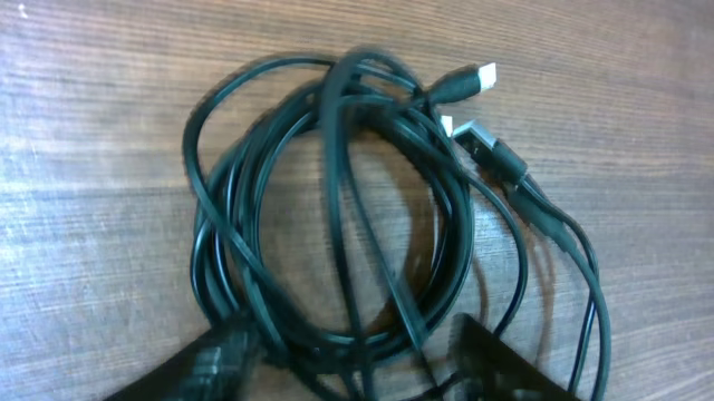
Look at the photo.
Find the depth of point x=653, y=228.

20.5 cm.

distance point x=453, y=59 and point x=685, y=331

20.9 cm.

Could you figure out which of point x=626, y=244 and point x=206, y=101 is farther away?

Point x=626, y=244.

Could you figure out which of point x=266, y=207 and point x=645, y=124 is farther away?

Point x=645, y=124.

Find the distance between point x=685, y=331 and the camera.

20.8 cm.

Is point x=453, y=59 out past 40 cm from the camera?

No.

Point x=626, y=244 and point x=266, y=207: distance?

19.1 cm.

